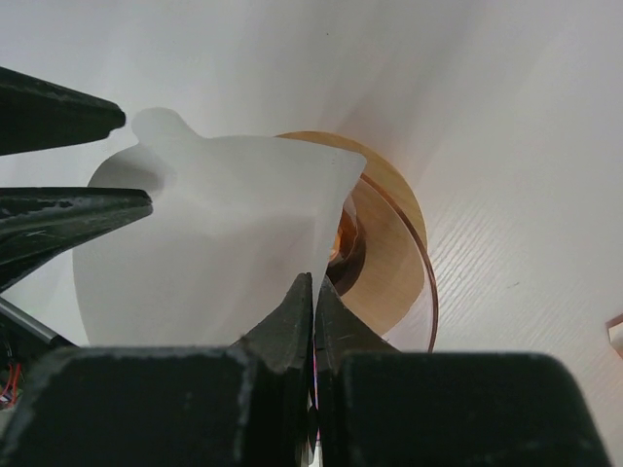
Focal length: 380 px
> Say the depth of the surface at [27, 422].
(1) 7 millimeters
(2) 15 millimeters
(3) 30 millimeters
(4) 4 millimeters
3
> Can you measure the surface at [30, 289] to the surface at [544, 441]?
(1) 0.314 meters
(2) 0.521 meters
2
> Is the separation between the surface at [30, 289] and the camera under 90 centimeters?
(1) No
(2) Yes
2
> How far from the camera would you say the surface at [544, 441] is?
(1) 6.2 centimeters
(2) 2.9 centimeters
2
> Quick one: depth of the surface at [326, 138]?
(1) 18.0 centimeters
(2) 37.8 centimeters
1
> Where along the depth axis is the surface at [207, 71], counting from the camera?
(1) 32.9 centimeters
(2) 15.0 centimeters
1
